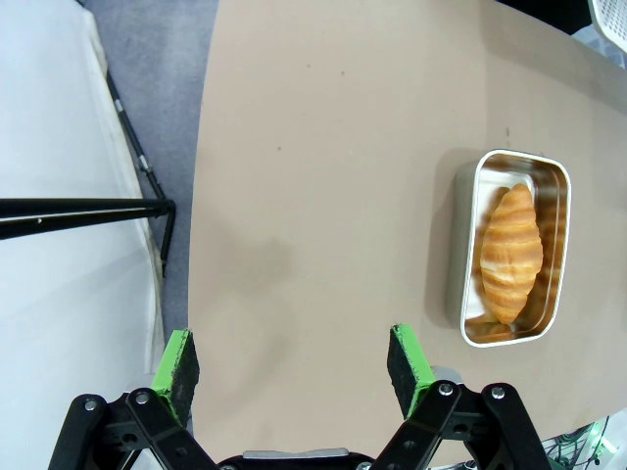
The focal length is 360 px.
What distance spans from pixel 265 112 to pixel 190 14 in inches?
42.88

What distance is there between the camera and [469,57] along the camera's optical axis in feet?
1.067

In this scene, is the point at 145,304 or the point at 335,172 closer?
the point at 335,172

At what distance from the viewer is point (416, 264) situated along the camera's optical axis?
0.346m

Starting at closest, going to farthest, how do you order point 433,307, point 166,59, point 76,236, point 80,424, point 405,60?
point 80,424, point 405,60, point 433,307, point 76,236, point 166,59

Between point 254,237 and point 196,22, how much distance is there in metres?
1.125

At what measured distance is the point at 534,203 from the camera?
347 millimetres

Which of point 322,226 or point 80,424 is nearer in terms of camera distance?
point 80,424

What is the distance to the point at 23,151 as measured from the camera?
58.9 centimetres

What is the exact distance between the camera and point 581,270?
0.371 m

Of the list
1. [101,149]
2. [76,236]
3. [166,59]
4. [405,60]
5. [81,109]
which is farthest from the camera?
[166,59]

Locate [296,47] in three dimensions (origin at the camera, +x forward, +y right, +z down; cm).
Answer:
(30.8, -1.7, -18.6)

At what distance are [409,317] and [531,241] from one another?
14.9 centimetres

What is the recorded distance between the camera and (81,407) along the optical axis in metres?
0.081

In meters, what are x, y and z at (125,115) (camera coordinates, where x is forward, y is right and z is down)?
(1.080, -0.662, -0.441)

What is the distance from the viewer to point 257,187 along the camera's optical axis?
32.1 centimetres

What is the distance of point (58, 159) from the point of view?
73.1 centimetres

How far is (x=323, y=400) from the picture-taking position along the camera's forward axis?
35.5 cm

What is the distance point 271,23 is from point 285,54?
0.037 m

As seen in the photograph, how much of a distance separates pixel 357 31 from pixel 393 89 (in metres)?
0.070

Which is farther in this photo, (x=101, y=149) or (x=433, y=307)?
(x=101, y=149)

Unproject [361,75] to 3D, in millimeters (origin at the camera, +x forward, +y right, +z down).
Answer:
(318, 46, -159)

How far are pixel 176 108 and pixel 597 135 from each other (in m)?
1.167
